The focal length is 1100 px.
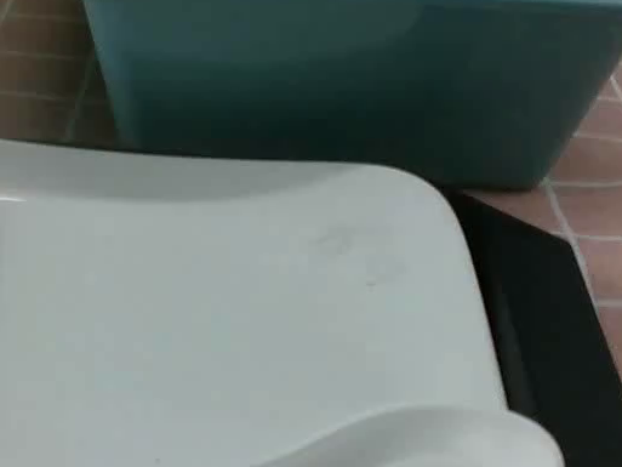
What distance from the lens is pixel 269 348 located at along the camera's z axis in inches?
12.99

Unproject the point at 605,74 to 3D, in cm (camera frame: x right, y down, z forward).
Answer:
(10.3, -5.5, 40.1)

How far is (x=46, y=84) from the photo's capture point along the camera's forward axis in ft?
1.514

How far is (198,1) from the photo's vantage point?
0.368 m

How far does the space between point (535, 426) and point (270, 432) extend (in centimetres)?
7.1

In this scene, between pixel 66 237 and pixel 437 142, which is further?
pixel 437 142

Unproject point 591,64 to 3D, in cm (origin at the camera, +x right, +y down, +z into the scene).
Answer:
(9.7, -5.8, 39.5)

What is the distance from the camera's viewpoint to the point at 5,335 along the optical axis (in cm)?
32.3

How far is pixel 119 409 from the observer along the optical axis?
0.995ft

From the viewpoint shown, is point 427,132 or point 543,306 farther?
point 427,132

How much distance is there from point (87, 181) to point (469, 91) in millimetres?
140

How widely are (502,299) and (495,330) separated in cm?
1.0

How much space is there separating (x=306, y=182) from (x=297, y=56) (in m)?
0.044

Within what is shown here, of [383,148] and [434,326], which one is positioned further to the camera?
[383,148]

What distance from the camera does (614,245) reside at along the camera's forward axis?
0.417 metres

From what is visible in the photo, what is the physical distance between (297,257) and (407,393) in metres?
0.069

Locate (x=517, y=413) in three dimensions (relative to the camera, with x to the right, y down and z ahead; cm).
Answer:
(5.9, 5.1, 31.4)

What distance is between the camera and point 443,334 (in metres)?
0.337

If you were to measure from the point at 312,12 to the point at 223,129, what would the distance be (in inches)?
2.59

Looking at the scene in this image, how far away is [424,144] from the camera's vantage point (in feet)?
1.395

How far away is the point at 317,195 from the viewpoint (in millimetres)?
388
